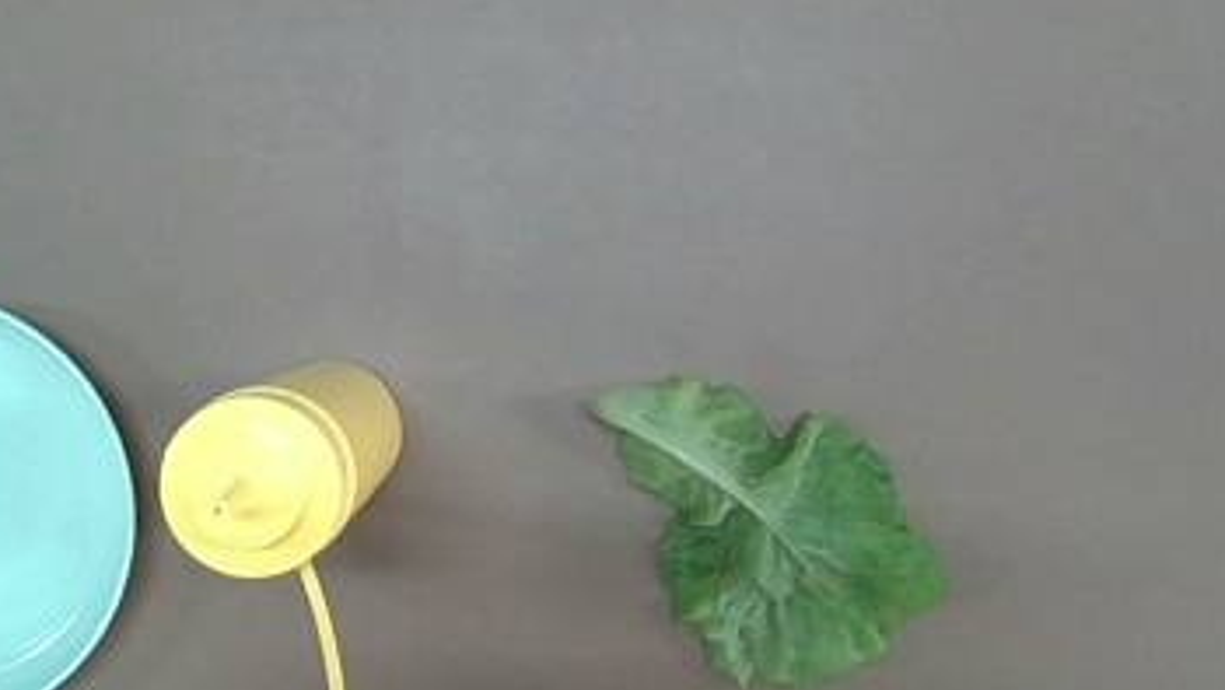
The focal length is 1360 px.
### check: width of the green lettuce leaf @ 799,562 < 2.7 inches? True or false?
false

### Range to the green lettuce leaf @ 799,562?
23.4 inches.

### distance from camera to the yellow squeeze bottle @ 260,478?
The depth is 17.5 inches.

